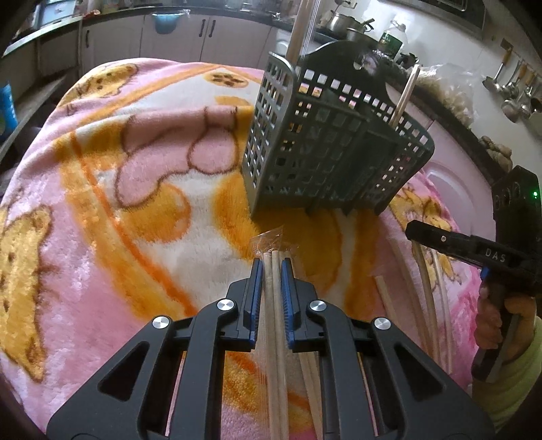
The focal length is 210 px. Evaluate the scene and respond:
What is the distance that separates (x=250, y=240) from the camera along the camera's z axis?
167 mm

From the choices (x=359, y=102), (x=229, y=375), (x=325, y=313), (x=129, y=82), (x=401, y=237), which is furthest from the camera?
(x=129, y=82)

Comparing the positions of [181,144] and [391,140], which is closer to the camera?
[391,140]

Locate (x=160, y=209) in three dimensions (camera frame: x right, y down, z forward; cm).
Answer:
(-9.1, -0.5, 15.5)

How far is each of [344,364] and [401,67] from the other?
0.866 meters

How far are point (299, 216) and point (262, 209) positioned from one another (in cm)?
3.8

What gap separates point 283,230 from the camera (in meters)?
0.181

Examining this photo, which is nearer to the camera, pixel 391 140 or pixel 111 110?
pixel 391 140

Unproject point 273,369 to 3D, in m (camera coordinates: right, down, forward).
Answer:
(0.002, 0.085, 0.093)

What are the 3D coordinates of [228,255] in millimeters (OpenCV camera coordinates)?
(-32, 29, 153)

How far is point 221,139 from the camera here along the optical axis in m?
0.229

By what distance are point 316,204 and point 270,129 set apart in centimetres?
9.1

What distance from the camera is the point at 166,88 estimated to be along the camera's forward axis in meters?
0.272

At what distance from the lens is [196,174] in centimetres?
18.8

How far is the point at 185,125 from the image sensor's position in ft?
0.702

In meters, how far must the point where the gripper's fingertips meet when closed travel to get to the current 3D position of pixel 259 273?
0.027

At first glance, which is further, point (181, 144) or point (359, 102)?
point (181, 144)

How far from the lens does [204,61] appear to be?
3.426 feet

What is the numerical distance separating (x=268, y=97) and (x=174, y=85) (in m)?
0.264

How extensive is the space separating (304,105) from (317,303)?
0.348 ft

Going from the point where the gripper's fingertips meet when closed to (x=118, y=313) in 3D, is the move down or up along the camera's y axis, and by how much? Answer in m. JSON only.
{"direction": "down", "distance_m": 0.030}

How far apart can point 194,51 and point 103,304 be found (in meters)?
1.443

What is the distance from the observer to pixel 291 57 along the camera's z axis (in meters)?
0.134

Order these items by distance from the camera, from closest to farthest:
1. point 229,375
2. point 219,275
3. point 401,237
point 229,375 < point 219,275 < point 401,237

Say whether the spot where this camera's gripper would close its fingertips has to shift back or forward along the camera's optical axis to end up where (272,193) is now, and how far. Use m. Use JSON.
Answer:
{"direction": "forward", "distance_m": 0.040}

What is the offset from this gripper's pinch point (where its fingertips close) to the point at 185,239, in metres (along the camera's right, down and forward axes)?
(-0.064, -0.017, 0.018)

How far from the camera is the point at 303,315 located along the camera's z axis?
74 millimetres
